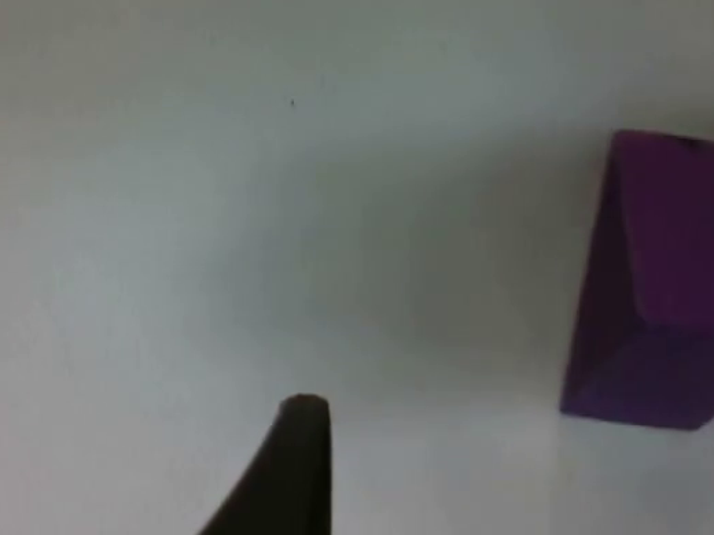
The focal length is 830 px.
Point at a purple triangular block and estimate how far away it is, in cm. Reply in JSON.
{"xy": [668, 280], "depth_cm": 14.9}
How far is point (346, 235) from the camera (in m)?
0.17
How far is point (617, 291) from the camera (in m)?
0.16
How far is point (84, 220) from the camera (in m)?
0.17
